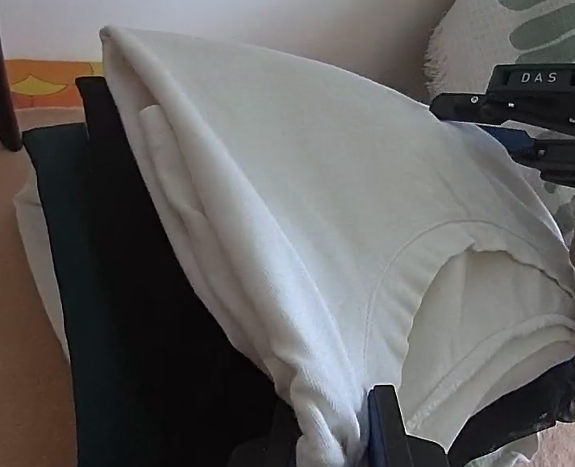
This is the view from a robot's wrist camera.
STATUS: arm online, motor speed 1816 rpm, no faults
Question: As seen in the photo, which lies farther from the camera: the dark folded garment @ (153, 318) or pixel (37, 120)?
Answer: Pixel (37, 120).

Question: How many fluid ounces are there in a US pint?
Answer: There are 16 US fluid ounces in a US pint.

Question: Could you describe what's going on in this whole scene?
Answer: A black gripper is at a white garment with a curved, stitched neckline, which is draped in front of other clothing. Behind it are folded black and dark green fabrics. A textured pale cushion with green shapes sits in the upper right corner, and a plain light wall is in the background.

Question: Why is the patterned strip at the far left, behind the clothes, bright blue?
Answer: That strip isn't blue; it's orange and yellow.

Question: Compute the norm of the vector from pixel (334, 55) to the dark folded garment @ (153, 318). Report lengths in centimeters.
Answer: 46.9 centimeters.

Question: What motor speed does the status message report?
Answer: 1816 rpm

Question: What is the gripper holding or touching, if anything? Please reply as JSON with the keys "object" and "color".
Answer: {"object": "garment", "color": "white"}

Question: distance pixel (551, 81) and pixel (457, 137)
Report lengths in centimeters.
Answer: 6.1 centimeters.

